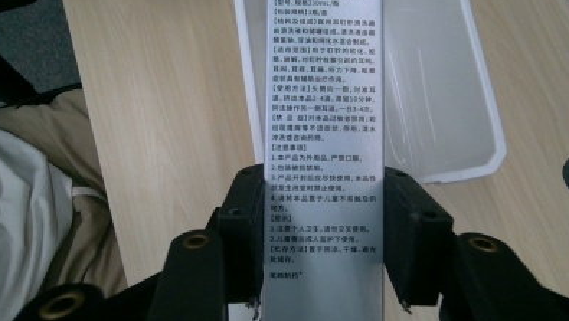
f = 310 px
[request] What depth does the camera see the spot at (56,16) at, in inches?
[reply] Approximately 43.1 inches.
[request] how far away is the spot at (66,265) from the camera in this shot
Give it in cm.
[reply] Somewhere near 39.2 centimeters.
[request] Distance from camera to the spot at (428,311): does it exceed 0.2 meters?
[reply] Yes
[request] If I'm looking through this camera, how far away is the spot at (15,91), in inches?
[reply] Somewhere near 21.8 inches.
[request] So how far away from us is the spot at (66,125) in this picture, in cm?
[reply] Estimated at 42.8 centimeters.
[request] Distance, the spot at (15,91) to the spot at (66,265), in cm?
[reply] Best guess: 36.1 centimeters.
